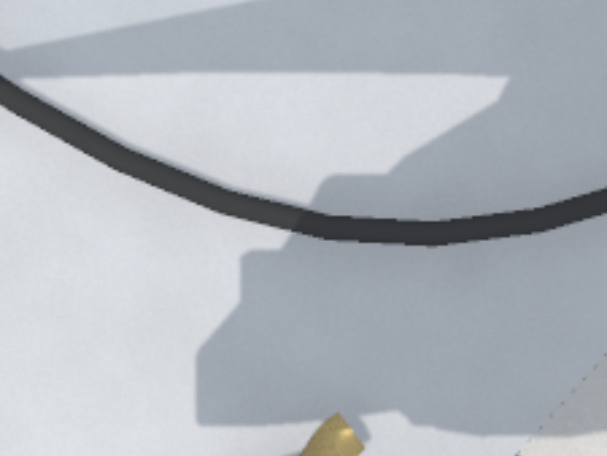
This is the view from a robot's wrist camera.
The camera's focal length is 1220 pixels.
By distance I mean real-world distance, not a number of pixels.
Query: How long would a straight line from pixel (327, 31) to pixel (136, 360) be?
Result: About 7.2 cm
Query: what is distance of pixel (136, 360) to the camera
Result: About 23.1 cm
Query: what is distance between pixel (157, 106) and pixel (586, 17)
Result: About 8.3 cm
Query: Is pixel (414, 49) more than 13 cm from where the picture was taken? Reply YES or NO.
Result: YES
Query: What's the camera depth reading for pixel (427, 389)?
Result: About 23.8 cm
